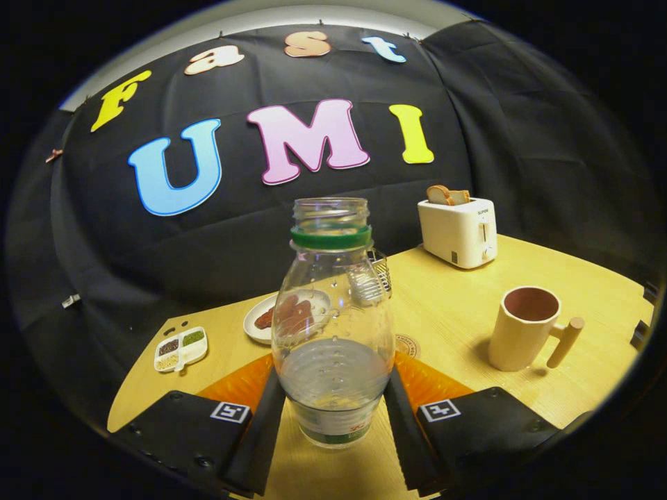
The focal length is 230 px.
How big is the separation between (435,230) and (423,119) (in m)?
0.644

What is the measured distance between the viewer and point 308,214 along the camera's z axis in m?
0.090

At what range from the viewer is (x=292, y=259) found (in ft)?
2.237

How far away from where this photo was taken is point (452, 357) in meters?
0.248

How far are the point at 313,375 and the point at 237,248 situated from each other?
603 mm

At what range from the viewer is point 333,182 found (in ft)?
2.250

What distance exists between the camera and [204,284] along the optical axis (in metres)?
0.607

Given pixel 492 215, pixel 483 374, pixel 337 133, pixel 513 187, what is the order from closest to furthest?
pixel 483 374 → pixel 492 215 → pixel 337 133 → pixel 513 187

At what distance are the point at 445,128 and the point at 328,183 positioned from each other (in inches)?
27.27

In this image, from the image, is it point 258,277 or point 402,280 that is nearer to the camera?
point 402,280

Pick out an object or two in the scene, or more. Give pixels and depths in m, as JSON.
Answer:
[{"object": "table", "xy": [464, 306], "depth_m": 0.356}, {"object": "bottle", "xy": [332, 326], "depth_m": 0.089}]

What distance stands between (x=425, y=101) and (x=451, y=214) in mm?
778

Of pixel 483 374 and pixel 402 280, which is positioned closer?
pixel 483 374

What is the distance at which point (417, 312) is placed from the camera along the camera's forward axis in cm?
38.3

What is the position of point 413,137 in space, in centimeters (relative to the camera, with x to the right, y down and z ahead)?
(31.5, -52.2, 76.6)

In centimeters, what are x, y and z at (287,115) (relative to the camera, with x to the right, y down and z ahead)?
(-14.8, -49.8, 60.2)

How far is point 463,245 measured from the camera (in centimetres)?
46.6

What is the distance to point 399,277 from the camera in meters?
0.544
